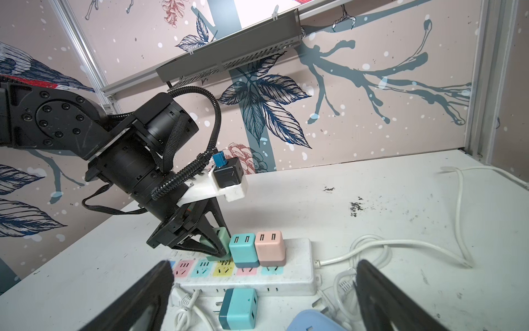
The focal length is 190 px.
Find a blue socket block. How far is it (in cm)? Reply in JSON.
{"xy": [243, 242], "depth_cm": 28.7}
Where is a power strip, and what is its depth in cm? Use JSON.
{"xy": [199, 274], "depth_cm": 31.3}
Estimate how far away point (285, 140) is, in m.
0.669
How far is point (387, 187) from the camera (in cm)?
43.3
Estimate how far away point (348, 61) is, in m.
0.530
